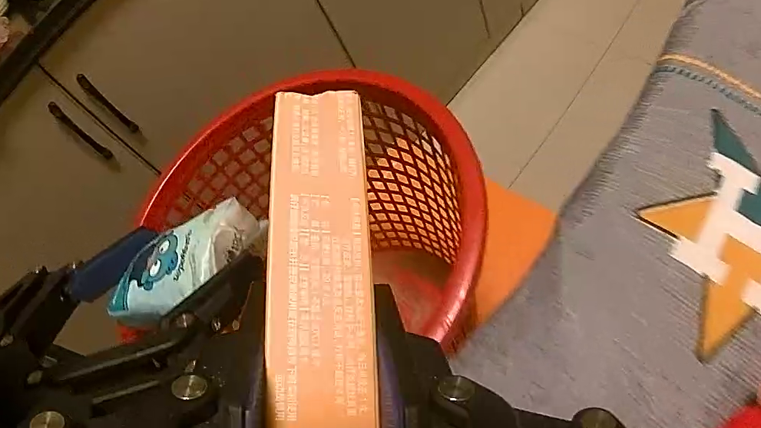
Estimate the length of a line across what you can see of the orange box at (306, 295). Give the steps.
Actual size ≈ 2.3 cm
Edges: (266, 295), (372, 295)
Size in pixels = 372 − 266 = 106 px
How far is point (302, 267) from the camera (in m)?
0.105
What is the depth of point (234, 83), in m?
0.741
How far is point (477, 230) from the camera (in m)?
0.176
